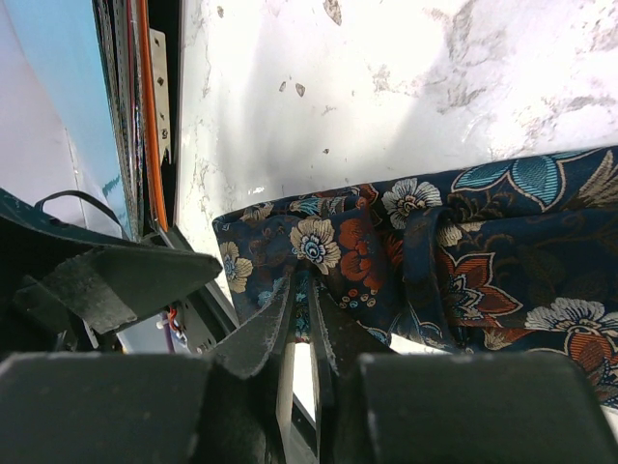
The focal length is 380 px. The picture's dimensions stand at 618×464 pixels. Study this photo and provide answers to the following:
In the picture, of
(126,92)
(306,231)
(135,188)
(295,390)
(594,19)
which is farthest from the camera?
(135,188)

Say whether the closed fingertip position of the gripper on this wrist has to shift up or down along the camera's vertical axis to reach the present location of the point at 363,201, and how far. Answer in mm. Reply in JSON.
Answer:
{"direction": "up", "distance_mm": 31}

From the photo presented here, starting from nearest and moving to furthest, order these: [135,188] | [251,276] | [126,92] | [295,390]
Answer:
[251,276]
[126,92]
[295,390]
[135,188]

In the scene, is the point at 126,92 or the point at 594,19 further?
the point at 126,92

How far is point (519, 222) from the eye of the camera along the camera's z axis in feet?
0.315

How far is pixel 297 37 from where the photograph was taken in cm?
14.7

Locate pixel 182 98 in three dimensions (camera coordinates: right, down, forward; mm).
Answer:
(-78, -84, 236)

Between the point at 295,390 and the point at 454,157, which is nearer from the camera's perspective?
the point at 454,157

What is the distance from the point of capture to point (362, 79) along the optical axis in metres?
0.131

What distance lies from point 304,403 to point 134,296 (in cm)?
13.2

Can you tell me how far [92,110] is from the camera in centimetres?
25.9

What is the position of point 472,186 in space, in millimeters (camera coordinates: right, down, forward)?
(47, -13, 106)

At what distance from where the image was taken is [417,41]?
0.111 meters

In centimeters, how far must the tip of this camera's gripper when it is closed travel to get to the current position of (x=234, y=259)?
3.3

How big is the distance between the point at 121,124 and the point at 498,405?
0.253 meters

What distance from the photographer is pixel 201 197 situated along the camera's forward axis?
265mm

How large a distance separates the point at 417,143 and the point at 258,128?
0.295 ft

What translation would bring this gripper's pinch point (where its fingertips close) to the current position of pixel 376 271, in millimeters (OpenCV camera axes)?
(24, -8, -26)

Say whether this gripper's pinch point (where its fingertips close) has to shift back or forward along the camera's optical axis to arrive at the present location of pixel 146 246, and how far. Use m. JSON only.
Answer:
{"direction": "forward", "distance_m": 0.044}

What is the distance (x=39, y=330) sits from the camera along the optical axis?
0.188m

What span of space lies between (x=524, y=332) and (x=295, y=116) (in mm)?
117

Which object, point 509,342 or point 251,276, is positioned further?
point 251,276

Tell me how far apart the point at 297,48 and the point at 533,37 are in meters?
0.087

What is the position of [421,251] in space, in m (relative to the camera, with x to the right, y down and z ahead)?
(0.035, 0.006, 0.114)

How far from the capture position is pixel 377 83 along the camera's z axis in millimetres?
127

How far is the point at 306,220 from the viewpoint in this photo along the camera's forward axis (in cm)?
12.9

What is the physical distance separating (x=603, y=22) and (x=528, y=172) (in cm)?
3.4
